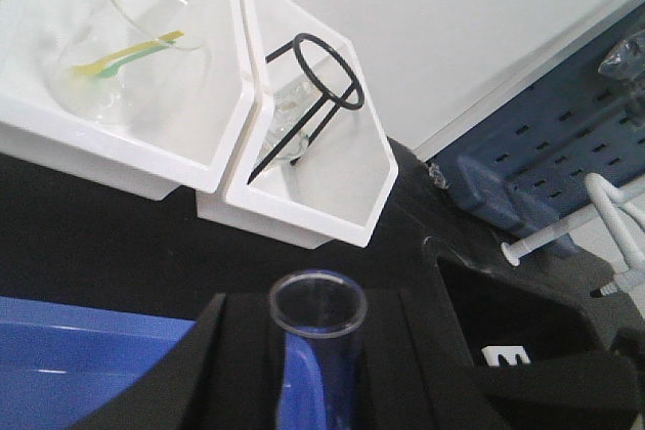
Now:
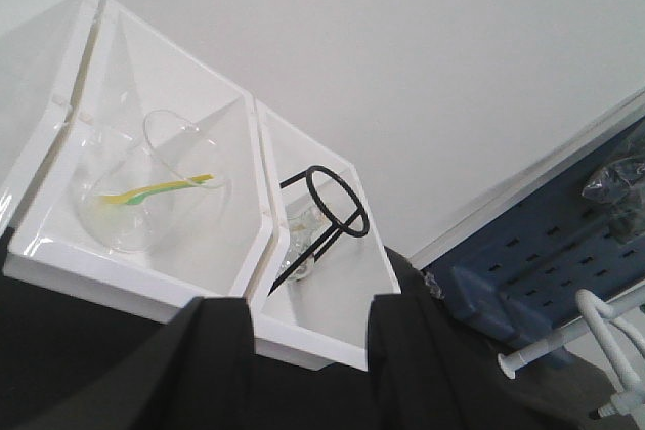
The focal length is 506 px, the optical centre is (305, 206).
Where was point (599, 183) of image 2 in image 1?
[618, 57]
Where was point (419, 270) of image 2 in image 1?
[423, 162]
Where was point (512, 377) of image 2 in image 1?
[515, 264]
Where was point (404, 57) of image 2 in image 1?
out of view
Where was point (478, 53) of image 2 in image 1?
out of view
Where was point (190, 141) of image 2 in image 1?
[168, 11]
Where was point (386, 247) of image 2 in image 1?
[389, 138]
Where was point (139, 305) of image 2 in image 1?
[120, 178]
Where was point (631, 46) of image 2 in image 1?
out of view
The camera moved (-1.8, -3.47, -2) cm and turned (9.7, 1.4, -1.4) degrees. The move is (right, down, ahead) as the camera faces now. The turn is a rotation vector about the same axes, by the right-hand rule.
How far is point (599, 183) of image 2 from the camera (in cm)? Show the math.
Match in image 1: (618, 57)
Lens distortion: small
Corrected for the turn = (618, 57) rotated by (-9.7, -1.4, 1.4) degrees = (594, 155)
Shift in y = 155 - 183 = -28 px
Pixels from centre = 155 - 206 = -51 px
Depth = (focal length × move down - pixels from centre × move ahead) / shift = (506 × (-3.47) - (-51) × (-2)) / (-28) = (-1755.82 - 102) / (-28) = -1857.82 / (-28) = 66.4 cm
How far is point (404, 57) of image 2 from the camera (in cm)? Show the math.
Match in image 1: out of view, so can't triangulate
Depth ≈ 58.2 cm
